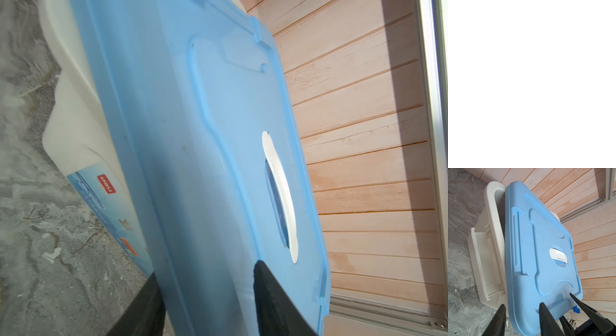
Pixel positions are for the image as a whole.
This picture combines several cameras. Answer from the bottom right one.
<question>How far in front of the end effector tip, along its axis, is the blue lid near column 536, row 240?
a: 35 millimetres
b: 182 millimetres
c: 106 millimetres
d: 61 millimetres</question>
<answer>c</answer>
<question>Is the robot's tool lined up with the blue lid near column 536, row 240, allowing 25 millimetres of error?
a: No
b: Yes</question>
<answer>a</answer>
